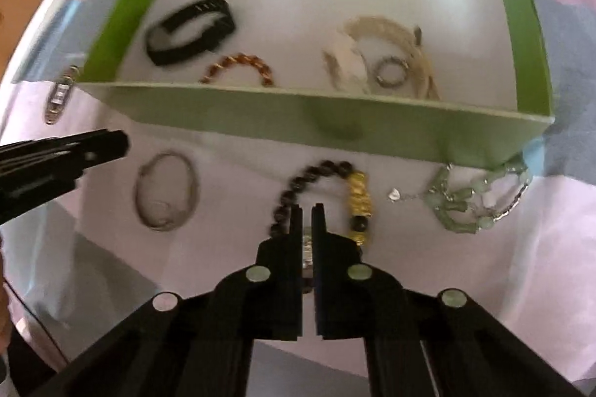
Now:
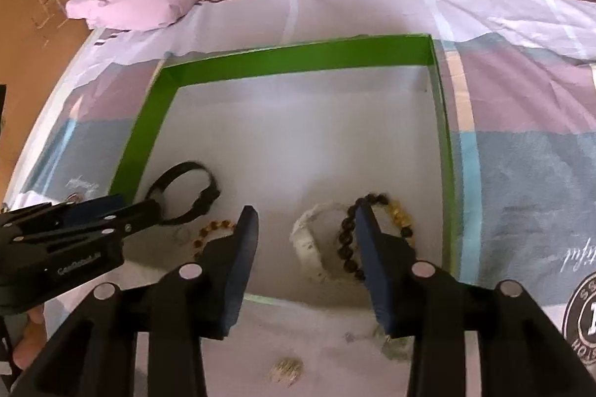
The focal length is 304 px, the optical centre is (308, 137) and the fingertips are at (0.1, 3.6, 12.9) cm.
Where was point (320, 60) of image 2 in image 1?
out of view
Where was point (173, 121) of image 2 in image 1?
out of view
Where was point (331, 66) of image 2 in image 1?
out of view
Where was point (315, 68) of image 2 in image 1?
out of view
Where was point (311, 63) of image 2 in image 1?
out of view
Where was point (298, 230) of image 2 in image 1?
[335, 36]
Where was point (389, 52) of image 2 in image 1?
out of view
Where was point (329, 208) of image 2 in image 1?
[375, 23]
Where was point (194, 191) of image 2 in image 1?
[203, 19]
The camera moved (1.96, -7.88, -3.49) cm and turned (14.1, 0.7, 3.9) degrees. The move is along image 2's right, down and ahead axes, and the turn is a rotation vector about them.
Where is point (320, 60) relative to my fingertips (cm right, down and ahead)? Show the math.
In image 1: out of view, so can't triangulate
Depth ≈ 26.7 cm
Right of the camera = (x - centre x) * depth / focal length = (320 - 308) * 26.7 / 304 = 1.1 cm
Down from the camera = (y - centre y) * depth / focal length = (60 - 137) * 26.7 / 304 = -6.8 cm
Offset = (right, down, depth) - fingertips = (1.1, -6.8, 26.7) - (0.1, 3.6, 12.9) = (1.0, -10.4, 13.8) cm
Would closing now pinch that exact spot? no
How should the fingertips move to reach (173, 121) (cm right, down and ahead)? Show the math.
In image 1: out of view, so can't triangulate
Depth ≈ 32.0 cm
Right of the camera ≈ -15.2 cm
Down from the camera ≈ -1.8 cm
Offset = (right, down, depth) - fingertips = (-15.2, -1.8, 32.0) - (0.1, 3.6, 12.9) = (-15.3, -5.4, 19.1) cm
Would closing now pinch that exact spot? no
